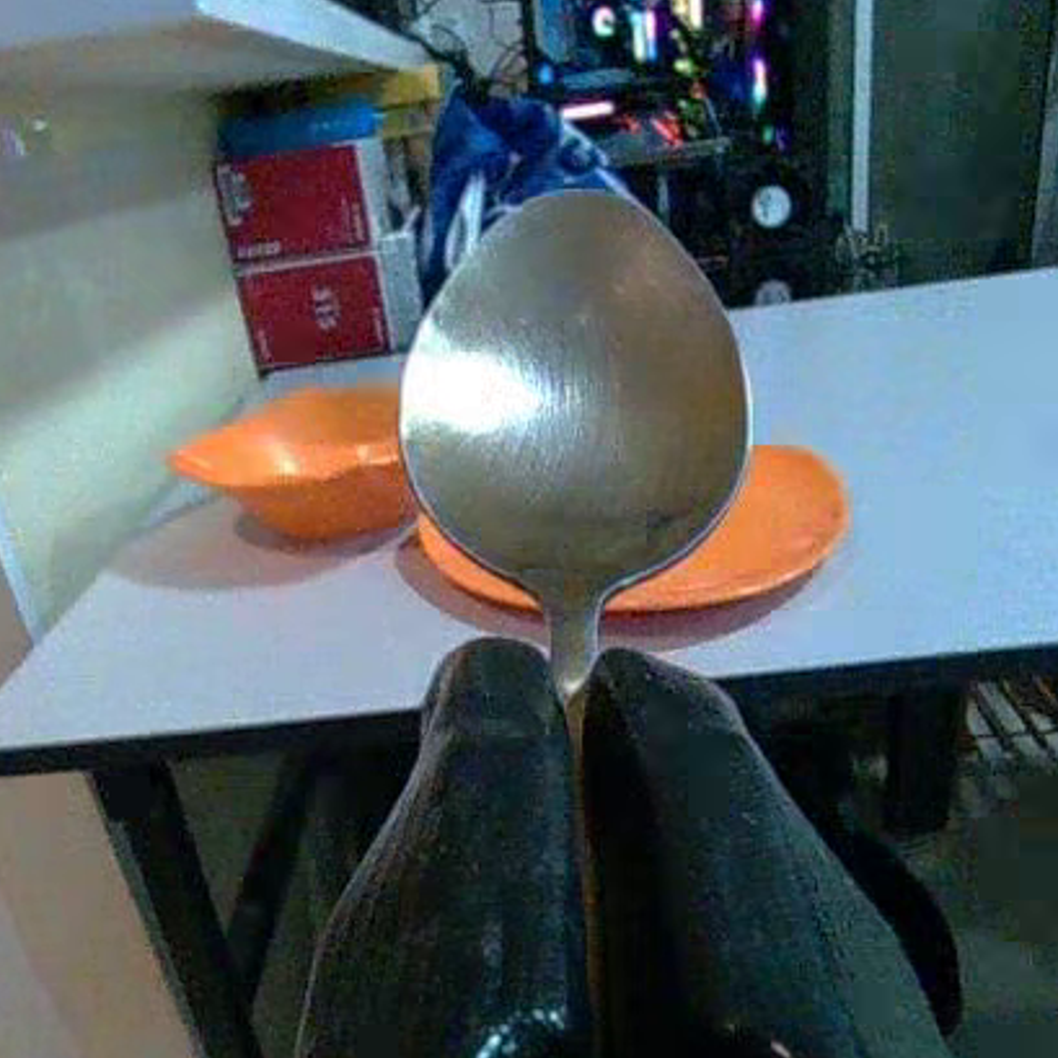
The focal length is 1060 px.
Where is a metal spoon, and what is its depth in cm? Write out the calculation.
Position in the image: (572, 415)
Opposite edges: (437, 529), (718, 301)
Size in pixels = √((718 - 437)² + (529 - 301)²) = 362 px
Real size ≈ 4.4 cm
Depth = focal length · real size / size in pixels = 1060 · 4.4 / 362 = 12.9 cm
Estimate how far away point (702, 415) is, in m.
0.125
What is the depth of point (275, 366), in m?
1.088
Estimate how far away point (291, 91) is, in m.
1.114
